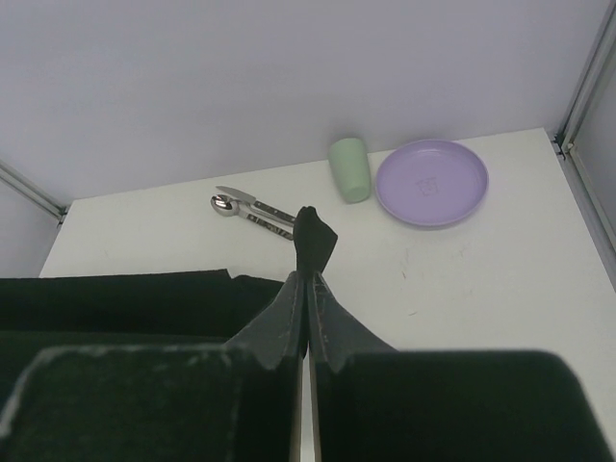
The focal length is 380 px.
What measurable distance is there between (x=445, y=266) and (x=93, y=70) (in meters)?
0.685

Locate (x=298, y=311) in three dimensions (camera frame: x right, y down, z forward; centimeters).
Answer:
(-0.3, 2.0, 10.1)

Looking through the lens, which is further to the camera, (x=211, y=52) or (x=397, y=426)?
(x=211, y=52)

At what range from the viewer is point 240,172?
860mm

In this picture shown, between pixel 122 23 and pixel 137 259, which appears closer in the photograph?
pixel 122 23

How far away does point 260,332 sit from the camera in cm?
8.6

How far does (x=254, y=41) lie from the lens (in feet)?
1.954

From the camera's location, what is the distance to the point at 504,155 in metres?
0.706

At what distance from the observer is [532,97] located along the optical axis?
2.201ft

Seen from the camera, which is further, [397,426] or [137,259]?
[137,259]

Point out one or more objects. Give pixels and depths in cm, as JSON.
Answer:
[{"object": "green cup", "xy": [350, 169], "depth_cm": 70.7}, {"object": "purple plate", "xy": [431, 181], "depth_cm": 71.0}]

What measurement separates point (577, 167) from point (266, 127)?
0.586m

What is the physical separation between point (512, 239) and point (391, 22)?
0.394 m

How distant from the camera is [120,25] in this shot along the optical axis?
22.68 inches

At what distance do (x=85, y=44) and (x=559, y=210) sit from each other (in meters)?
0.827

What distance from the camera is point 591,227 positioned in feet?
1.989

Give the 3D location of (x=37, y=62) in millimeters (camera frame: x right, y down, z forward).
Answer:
(-463, -296, 633)

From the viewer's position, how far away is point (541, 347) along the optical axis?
0.518 metres
